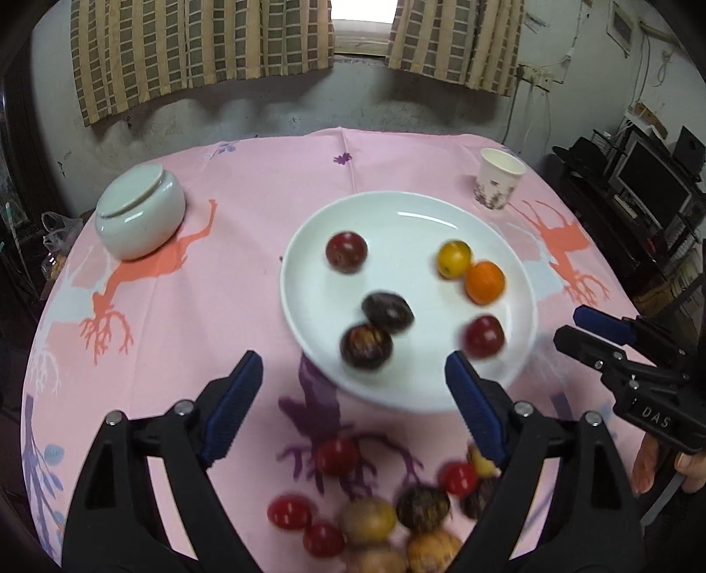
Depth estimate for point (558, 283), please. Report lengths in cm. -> 28.2 centimetres.
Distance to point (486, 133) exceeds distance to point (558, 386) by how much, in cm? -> 70.9 centimetres.
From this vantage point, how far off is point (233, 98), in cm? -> 69.3 centimetres.
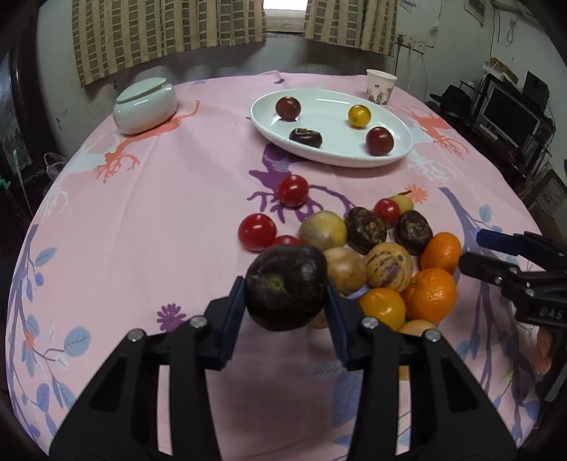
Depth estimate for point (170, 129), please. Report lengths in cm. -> 31.0 centimetres.
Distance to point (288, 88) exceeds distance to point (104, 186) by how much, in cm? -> 20.0 centimetres.
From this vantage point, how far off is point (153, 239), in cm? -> 18.2 centimetres.
